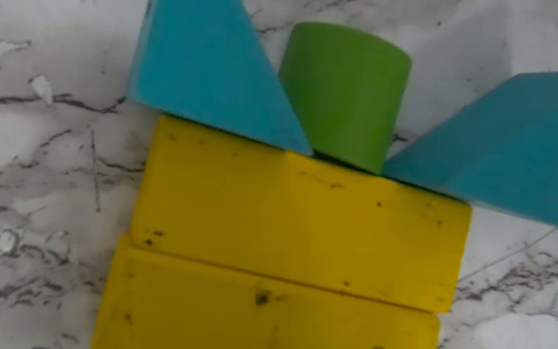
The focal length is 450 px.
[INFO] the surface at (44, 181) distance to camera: 10.4 cm
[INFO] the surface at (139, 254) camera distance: 10.1 cm
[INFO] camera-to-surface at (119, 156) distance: 11.0 cm
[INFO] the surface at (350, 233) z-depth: 12.1 cm
